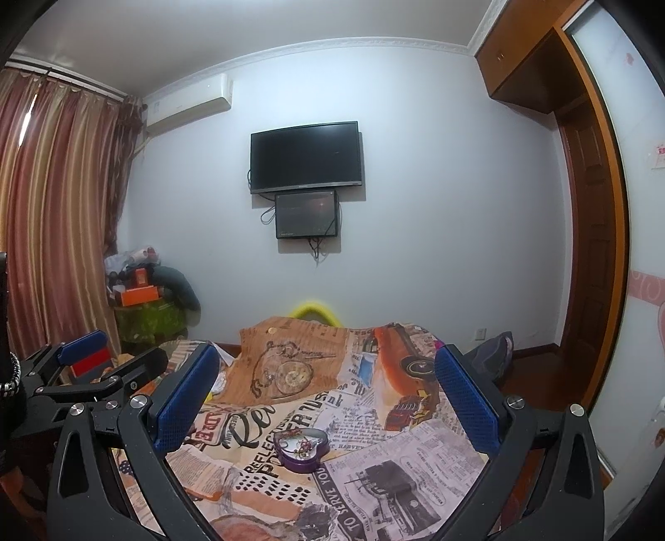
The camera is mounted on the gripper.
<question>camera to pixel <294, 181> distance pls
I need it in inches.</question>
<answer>61.2 in</answer>
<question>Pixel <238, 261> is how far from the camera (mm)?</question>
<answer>1751 mm</answer>
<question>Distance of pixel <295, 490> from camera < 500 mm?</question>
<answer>Yes</answer>
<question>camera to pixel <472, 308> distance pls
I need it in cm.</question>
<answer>157.8 cm</answer>
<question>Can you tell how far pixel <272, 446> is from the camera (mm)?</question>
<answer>417 mm</answer>
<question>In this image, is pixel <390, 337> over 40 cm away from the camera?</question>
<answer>Yes</answer>
